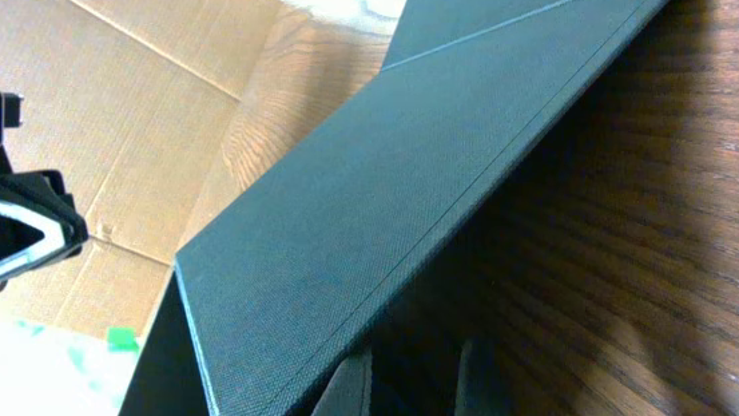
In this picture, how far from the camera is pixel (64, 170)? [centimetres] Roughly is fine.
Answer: 83 centimetres
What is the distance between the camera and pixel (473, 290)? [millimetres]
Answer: 157 millimetres
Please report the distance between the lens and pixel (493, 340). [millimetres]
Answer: 141 millimetres
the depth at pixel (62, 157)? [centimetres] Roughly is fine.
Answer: 82 centimetres
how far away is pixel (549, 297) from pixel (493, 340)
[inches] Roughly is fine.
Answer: 1 inch
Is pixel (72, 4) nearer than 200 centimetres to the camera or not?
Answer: yes
